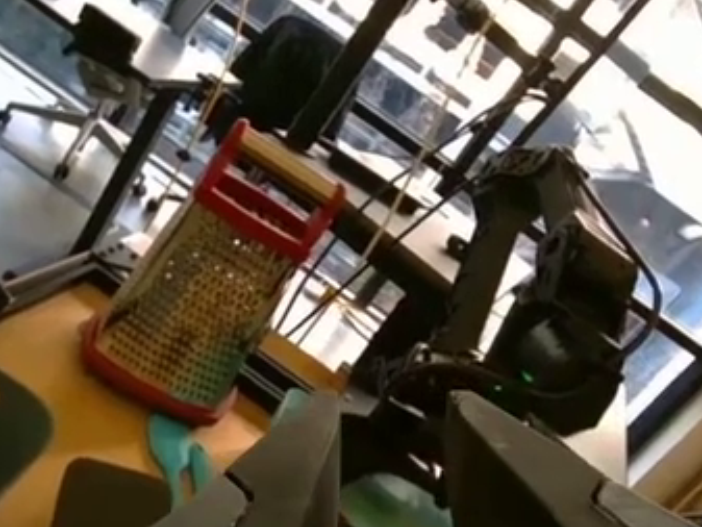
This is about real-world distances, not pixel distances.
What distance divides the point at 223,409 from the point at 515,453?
1.926 ft

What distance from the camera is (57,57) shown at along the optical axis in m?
3.454

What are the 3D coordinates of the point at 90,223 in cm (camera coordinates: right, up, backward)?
(-89.8, 13.5, -229.8)

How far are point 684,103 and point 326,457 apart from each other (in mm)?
3607

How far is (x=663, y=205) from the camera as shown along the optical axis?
3402 mm

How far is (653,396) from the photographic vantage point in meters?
3.563

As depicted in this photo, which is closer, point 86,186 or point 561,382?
point 561,382

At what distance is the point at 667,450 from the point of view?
3.359 m

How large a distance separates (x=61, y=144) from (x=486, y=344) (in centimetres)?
291.6

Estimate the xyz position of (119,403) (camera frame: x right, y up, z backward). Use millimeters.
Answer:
(-207, -125, -588)

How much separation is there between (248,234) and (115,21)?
162.1cm

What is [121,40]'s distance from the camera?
1.904m

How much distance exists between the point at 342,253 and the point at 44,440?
699 mm

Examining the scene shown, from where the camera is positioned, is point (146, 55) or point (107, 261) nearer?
point (107, 261)

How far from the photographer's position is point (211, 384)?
2.030 ft

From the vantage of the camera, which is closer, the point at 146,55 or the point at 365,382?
the point at 365,382

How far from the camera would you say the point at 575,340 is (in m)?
0.525

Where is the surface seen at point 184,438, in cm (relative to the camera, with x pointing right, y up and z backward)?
(-15.1, -15.8, -59.6)

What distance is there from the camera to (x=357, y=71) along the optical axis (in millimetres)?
1123

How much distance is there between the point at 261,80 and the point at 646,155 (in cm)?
190.6

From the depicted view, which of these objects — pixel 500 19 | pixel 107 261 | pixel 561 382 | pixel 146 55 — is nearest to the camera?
pixel 561 382

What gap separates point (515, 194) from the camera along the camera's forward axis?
2.523ft

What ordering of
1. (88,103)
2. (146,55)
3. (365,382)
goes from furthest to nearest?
(88,103) > (146,55) > (365,382)
